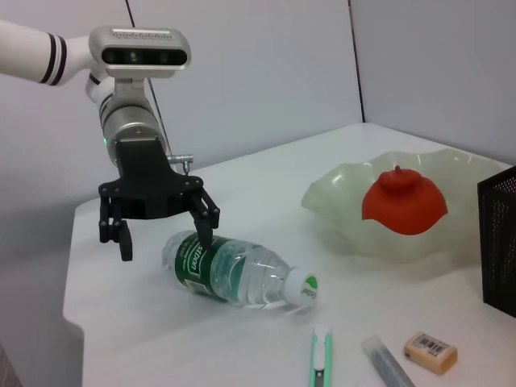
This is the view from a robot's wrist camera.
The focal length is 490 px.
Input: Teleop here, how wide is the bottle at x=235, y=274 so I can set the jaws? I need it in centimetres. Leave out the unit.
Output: 6.1
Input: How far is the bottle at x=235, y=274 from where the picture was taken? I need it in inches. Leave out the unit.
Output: 18.1
